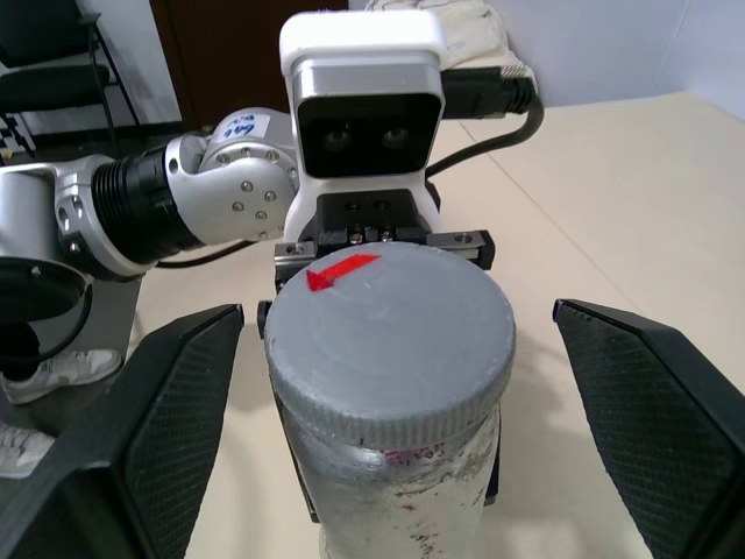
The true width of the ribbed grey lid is 4.4 centimetres.
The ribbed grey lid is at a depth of 7.5 centimetres.
